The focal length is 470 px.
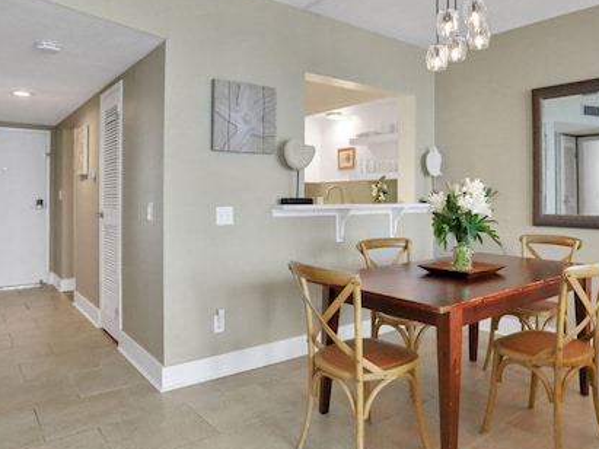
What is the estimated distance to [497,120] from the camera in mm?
3809

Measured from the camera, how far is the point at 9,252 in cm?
625

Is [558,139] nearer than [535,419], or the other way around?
[535,419]

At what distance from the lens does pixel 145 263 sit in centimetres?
330

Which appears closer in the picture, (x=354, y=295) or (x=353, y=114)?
(x=354, y=295)

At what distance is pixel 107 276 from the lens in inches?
165

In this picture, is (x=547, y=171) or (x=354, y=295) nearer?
(x=354, y=295)

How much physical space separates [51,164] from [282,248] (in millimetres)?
4356

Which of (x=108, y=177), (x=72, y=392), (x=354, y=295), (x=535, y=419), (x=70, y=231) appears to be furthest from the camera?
(x=70, y=231)

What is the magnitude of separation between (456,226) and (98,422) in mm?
2142

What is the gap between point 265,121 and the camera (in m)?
3.27

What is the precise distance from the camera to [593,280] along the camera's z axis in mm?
2948

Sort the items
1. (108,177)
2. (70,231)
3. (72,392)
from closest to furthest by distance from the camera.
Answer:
1. (72,392)
2. (108,177)
3. (70,231)

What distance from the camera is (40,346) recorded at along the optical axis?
396 cm

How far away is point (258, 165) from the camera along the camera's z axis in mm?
3291

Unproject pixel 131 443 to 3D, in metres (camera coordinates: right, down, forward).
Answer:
(-0.78, 1.04, 2.41)

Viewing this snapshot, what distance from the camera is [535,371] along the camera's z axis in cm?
207

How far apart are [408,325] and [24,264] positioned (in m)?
5.39

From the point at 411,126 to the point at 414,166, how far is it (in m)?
0.39

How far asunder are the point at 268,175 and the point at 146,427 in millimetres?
1679

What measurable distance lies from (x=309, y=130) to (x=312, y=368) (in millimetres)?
4845

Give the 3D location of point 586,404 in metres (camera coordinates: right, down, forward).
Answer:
(1.63, 1.02, 2.51)

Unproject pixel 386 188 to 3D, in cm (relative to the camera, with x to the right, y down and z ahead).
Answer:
(93, -38, 484)
